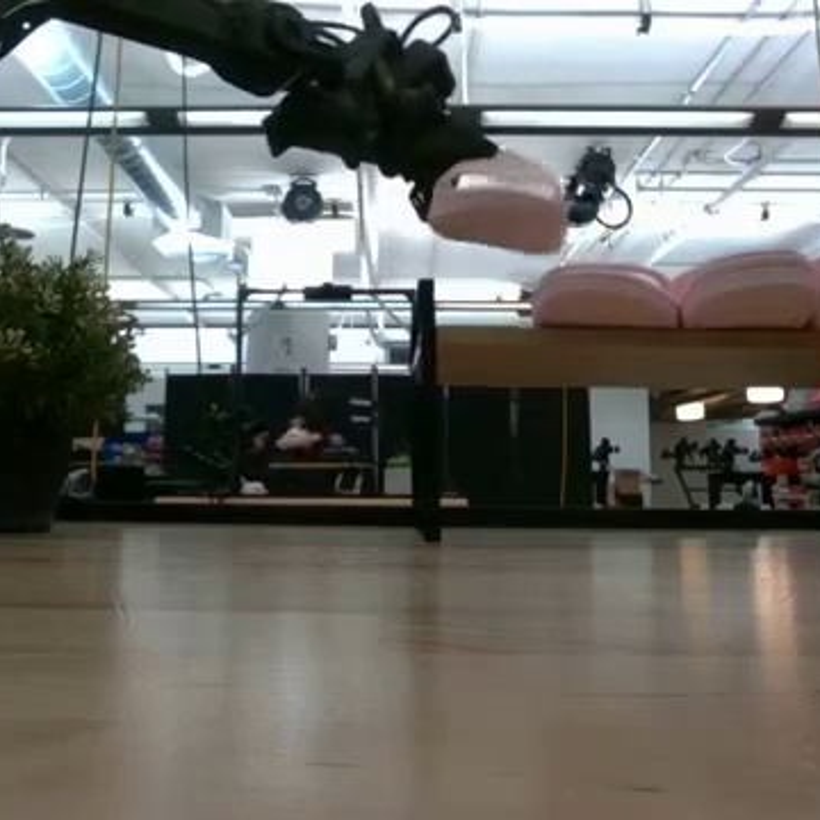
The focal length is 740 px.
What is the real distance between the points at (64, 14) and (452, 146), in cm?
30.7
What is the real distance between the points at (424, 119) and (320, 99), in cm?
10.2
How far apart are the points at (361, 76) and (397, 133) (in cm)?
5.7
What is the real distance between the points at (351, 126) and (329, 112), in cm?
2.8
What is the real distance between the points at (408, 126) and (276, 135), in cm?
14.0
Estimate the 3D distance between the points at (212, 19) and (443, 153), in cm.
21.5
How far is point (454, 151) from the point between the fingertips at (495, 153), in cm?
3.2
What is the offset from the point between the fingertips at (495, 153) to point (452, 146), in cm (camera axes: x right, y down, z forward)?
-3.4, -0.6, 0.2
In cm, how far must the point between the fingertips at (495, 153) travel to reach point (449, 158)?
3.6
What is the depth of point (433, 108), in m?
0.595
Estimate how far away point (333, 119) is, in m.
0.630
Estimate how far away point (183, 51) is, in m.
0.613
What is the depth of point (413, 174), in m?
0.618
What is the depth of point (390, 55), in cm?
57.7
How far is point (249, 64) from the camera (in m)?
0.626
